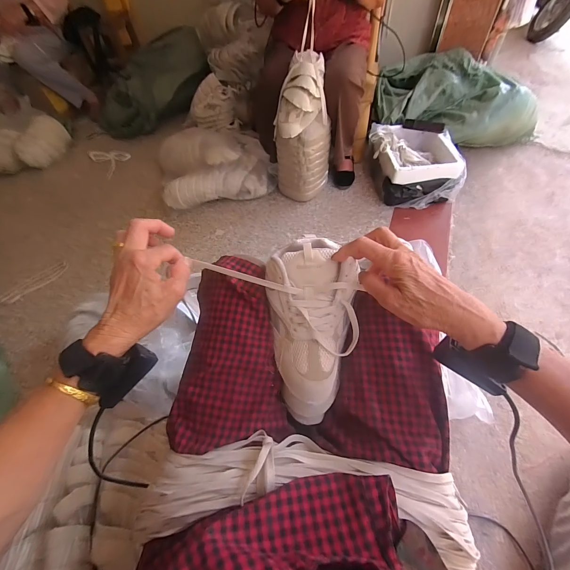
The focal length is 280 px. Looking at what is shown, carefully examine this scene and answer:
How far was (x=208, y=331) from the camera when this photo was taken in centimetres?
38.0

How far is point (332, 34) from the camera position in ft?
3.22

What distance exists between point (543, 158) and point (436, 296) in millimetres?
1631

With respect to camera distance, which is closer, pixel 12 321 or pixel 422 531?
pixel 422 531

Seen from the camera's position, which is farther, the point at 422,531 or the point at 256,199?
the point at 256,199

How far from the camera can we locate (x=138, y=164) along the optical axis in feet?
4.94

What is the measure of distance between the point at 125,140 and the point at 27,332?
1.19 metres

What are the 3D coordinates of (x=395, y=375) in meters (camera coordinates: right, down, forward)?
(0.131, 0.107, 0.333)

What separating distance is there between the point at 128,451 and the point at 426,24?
2.07 meters

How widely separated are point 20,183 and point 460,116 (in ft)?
6.91

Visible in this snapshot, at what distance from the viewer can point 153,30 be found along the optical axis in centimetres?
207.4

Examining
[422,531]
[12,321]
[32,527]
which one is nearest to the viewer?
[422,531]

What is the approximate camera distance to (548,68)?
1879 mm

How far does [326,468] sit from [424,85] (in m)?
1.51

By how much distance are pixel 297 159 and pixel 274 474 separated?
3.301 ft

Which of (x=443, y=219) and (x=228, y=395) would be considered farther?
(x=443, y=219)

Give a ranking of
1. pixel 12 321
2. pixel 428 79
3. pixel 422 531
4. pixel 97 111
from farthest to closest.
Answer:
pixel 97 111 → pixel 428 79 → pixel 12 321 → pixel 422 531

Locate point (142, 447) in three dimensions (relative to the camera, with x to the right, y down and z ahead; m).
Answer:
(-0.288, 0.327, 0.567)

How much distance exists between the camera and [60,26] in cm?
156.9

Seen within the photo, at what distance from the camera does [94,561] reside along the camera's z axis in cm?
44.2

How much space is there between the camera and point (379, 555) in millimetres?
240

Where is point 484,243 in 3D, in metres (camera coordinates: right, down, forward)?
(0.741, -0.153, 1.044)

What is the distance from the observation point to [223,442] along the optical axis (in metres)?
0.33
